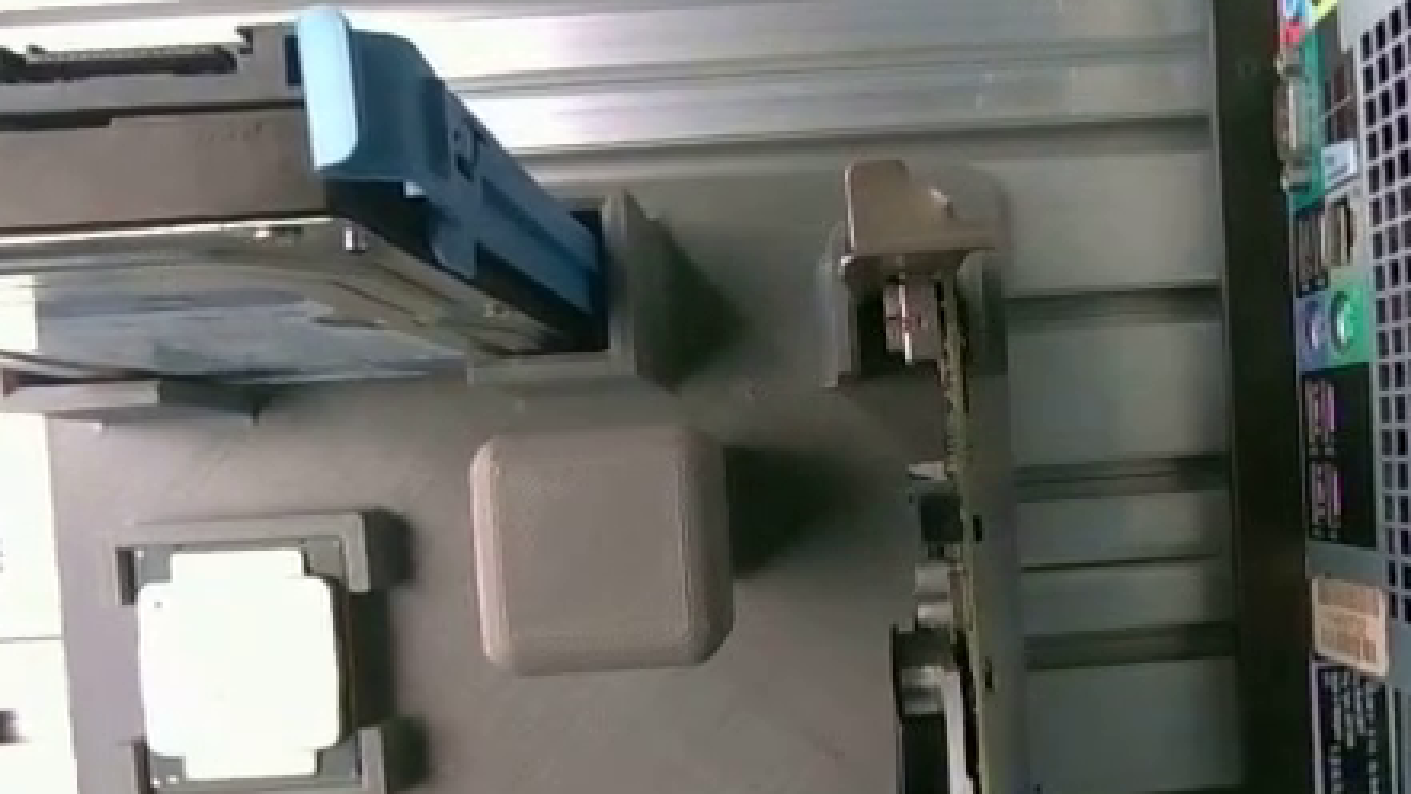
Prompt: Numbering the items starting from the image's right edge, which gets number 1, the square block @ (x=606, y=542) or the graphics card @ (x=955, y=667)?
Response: the graphics card

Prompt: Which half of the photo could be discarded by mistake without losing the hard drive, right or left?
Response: right

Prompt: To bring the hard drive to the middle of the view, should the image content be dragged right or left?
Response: right

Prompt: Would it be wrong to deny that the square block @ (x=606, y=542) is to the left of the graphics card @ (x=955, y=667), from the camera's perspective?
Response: yes

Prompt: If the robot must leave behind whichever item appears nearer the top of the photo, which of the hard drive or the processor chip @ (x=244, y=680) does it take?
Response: the processor chip

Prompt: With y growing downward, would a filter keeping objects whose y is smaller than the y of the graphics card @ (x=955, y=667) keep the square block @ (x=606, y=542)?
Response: yes

